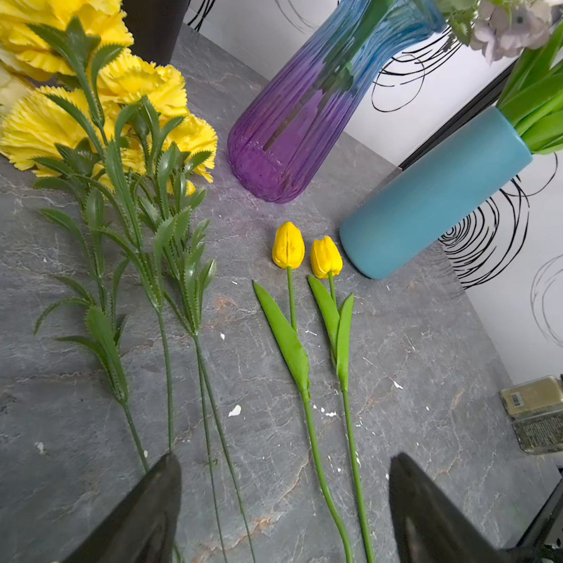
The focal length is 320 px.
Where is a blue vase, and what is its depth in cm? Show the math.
Location: (451, 180)
Endpoints: (410, 166), (455, 223)
Span in pixels = sqrt((455 - 410)^2 + (223 - 166)^2) = 73 px
Real span: about 8.3 cm
Depth = focal length * real span / span in pixels = 320 * 8.3 / 73 = 36.4 cm
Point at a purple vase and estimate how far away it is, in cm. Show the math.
Location: (285, 133)
Endpoints: (294, 54), (355, 107)
Span in pixels = sqrt((355 - 294)^2 + (107 - 54)^2) = 81 px
Real span: about 7.5 cm
Depth = focal length * real span / span in pixels = 320 * 7.5 / 81 = 29.6 cm
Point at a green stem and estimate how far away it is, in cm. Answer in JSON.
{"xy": [351, 437], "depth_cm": 27.8}
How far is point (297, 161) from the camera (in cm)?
34.0
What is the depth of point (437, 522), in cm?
6.6
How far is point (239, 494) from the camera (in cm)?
20.3
